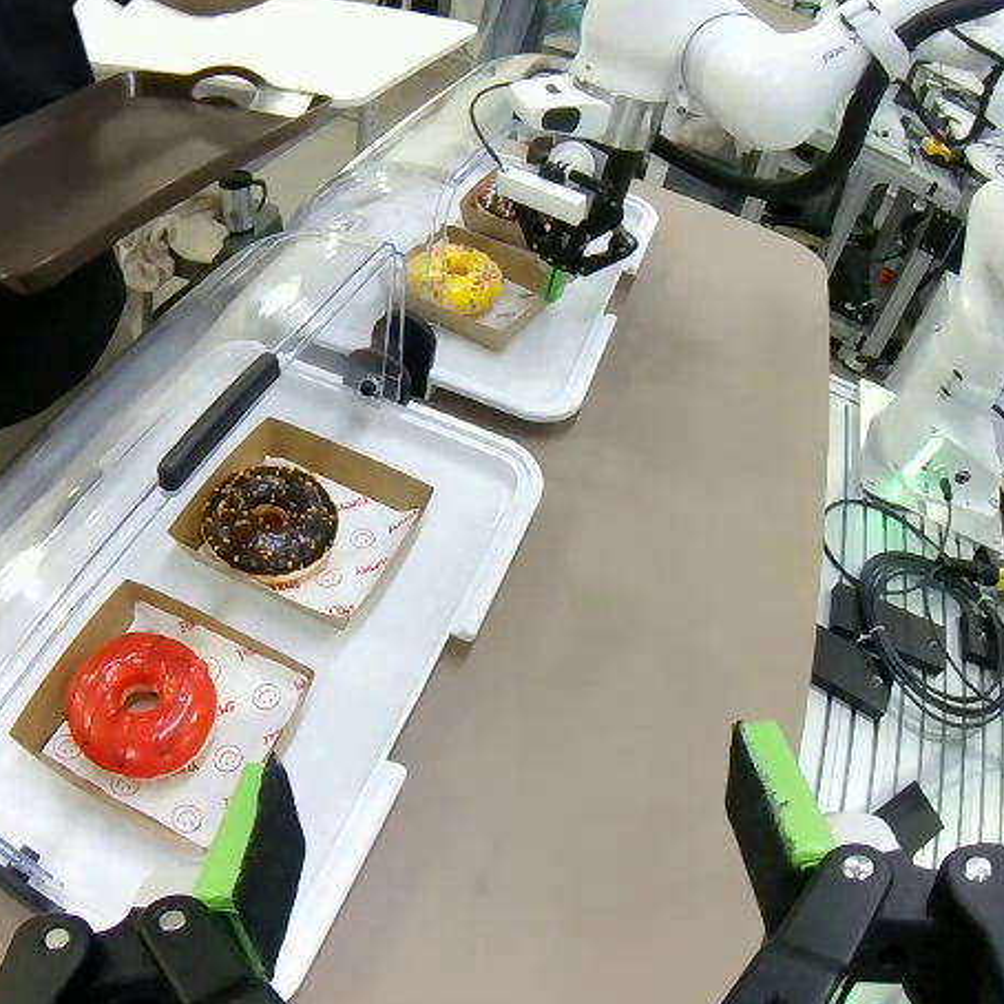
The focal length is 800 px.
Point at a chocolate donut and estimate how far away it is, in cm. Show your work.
Position in the image: (270, 518)
Opposite edges: (216, 493), (329, 549)
Size in pixels = √((329 - 216)² + (549 - 493)²) = 126 px
True size ≈ 8.7 cm
Distance = focal length × true size / size in pixels = 800 × 8.7 / 126 = 55.2 cm
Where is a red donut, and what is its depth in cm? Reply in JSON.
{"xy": [153, 744], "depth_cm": 42.1}
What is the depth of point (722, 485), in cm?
66.5
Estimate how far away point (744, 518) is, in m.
0.645
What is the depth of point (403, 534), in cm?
57.0
